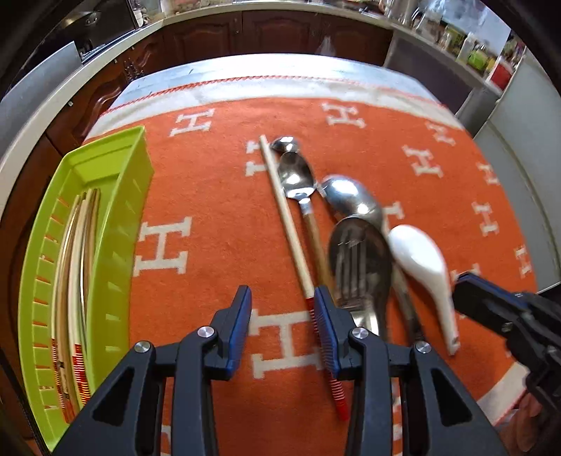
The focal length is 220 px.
### Is the point at (236, 138) more remote from the camera than the point at (325, 300)?
Yes.

### Let me know the depth of the point at (454, 225).
About 16.6 centimetres.

### What's the range from the camera to the point at (264, 149)?
About 18.1 centimetres.

### Which object, the point at (252, 201) or the point at (197, 132), has more distance to the camera?
The point at (197, 132).

### Depth of the point at (183, 91) from the viewer?
About 23.8 centimetres.

### The point at (325, 300) and the point at (454, 225): distance?
About 17.3 centimetres.

### distance the point at (252, 201) and the point at (197, 132)
About 11.2 centimetres.

